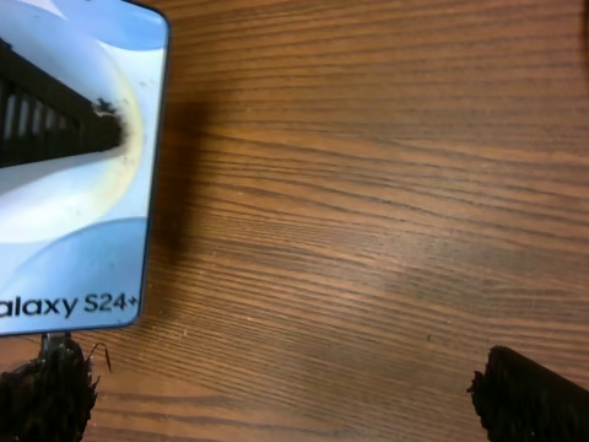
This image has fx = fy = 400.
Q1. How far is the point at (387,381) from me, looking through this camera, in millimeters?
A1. 215 millimeters

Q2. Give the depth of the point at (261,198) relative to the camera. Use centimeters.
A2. 24.8 centimeters

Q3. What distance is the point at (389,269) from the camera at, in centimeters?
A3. 22.4 centimeters

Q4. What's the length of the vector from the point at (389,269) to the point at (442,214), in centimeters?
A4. 4.3 centimeters

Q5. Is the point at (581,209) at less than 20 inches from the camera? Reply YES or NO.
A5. YES

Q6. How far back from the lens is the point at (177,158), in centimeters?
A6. 26.7 centimeters

